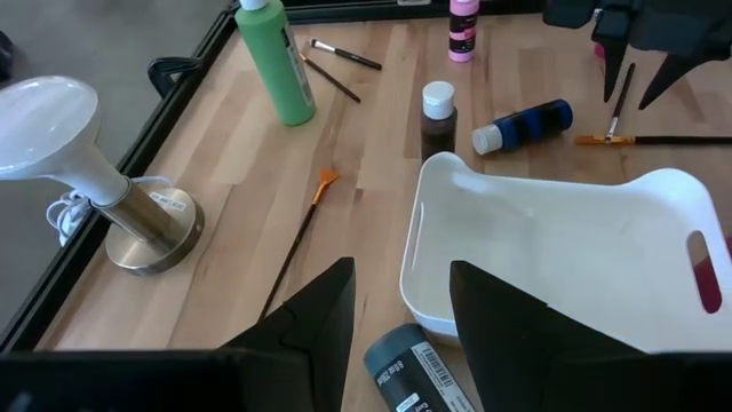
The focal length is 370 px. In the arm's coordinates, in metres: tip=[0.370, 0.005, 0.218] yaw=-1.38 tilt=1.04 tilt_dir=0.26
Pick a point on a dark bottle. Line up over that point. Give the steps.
Dark bottle: pixel (402, 369)
Going straight down, the gripper lands at: (416, 400)
Error right in the image ≈ -0.009 m
Error up in the image ≈ 0.019 m
Image right, in the arm's axes = (cos(yaw), sin(yaw)) = (cos(-1.38), sin(-1.38)) = (0.190, -0.982)
Image up, in the arm's axes = (-sin(yaw), cos(yaw)) = (0.982, 0.190)
Move = error right × image right + error up × image up = -0.009 × (0.190, -0.982) + 0.019 × (0.982, 0.190) = (0.017, 0.012) m
Goal = tip + move = (0.370, 0.005) + (0.017, 0.012) = (0.387, 0.017) m
Length of the move = √(0.017² + 0.012²) = 0.021 m
Lined up to begin with (within 0.02 m)? 0.021 ≥ 0.02, so no
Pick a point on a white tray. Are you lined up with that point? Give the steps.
White tray: pixel (549, 187)
Going straight down, the gripper lands at: (416, 400)
Error right in the image ≈ 0.119 m
Error up in the image ≈ 0.149 m
Image right, in the arm's axes = (cos(yaw), sin(yaw)) = (cos(-1.38), sin(-1.38)) = (0.190, -0.982)
Image up, in the arm's axes = (-sin(yaw), cos(yaw)) = (0.982, 0.190)
Move = error right × image right + error up × image up = 0.119 × (0.190, -0.982) + 0.149 × (0.982, 0.190) = (0.169, -0.089) m
Goal = tip + move = (0.370, 0.005) + (0.169, -0.089) = (0.539, -0.084) m
Length of the move = √(0.169² + (-0.089)²) = 0.191 m
Lined up (within 0.02 m)? 0.191 ≥ 0.02, so no
